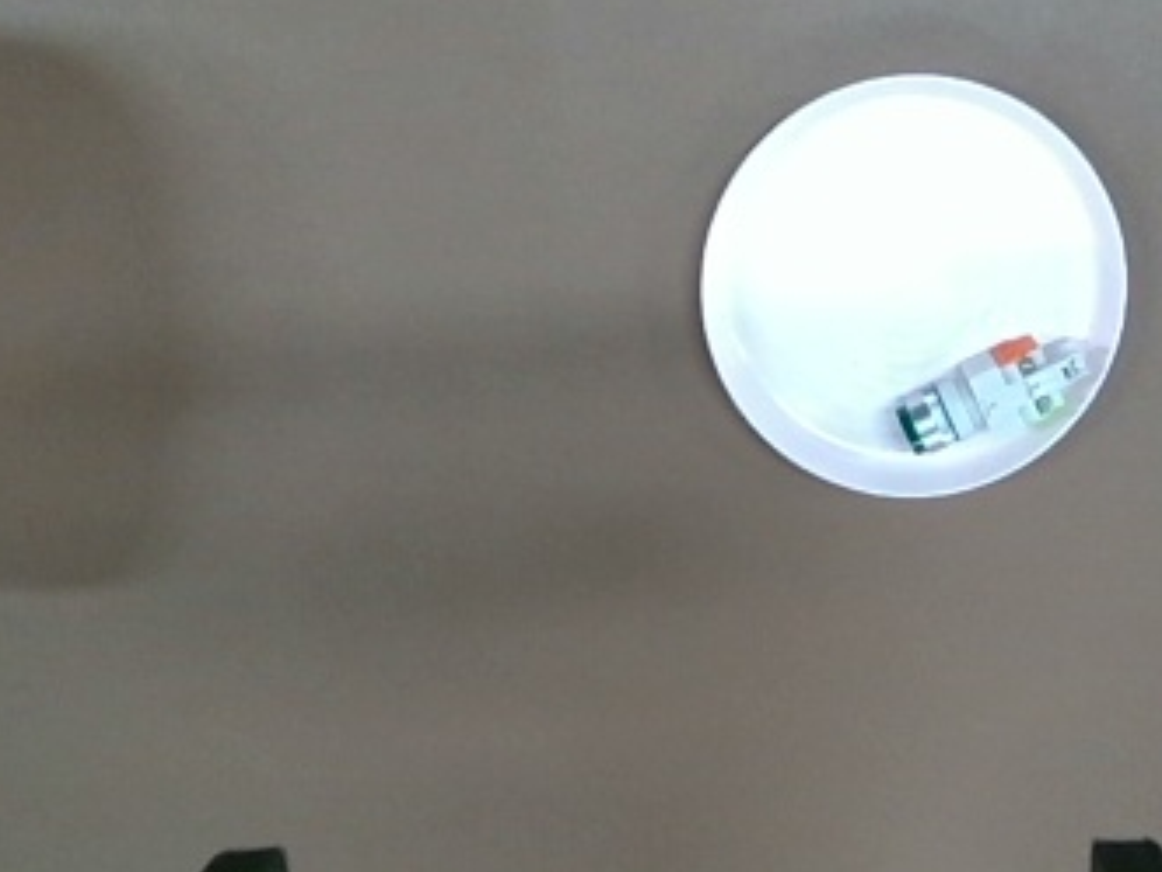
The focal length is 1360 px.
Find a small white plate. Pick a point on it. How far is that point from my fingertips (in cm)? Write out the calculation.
Where the fingertips would meet: at (692, 869), depth ~ 16.4 cm
Small white plate: at (918, 222), depth ~ 60.4 cm
Ahead = object depth - fingertip depth = 60.4 - 16.4 = 44.0 cm
Right of the fingertips ~ 7.2 cm
Down from the fingertips ~ -12.8 cm
Total distance = sqrt(ahead**2 + right**2 + down**2) = sqrt(44.0**2 + 7.2**2 + (-12.8)**2) = 46.4 cm
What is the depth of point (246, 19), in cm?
59.4
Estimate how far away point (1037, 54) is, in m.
0.590
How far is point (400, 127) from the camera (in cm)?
60.2
